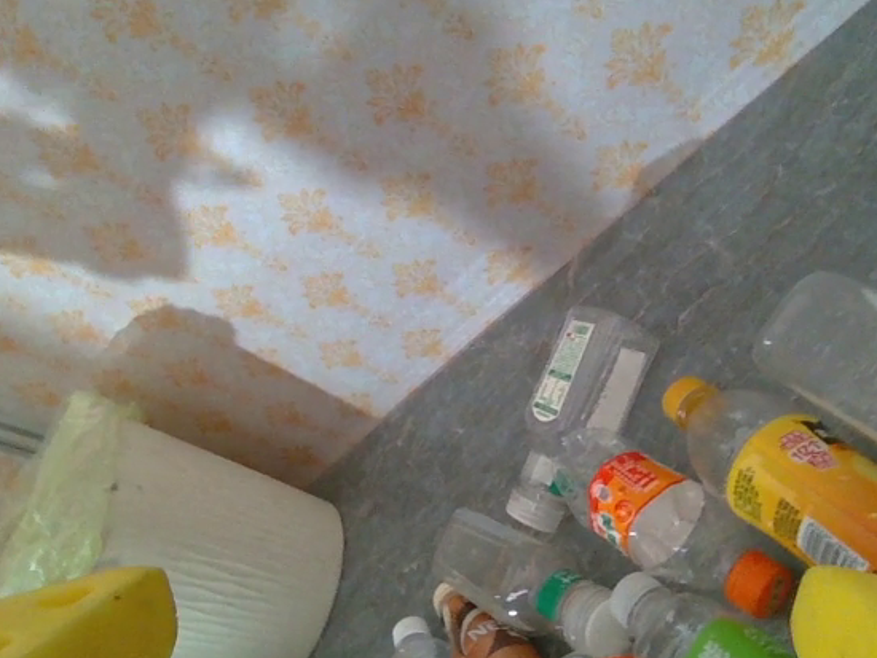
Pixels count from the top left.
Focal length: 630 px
How far away along the pointing direction is the white cap @ x=629, y=590 from the gripper fingertips? [millimetres]
Answer:
187 mm.
What side-to-side motion aligns the claw with the white cap @ x=629, y=590? [millimetres]
Answer:
82 mm to the right.
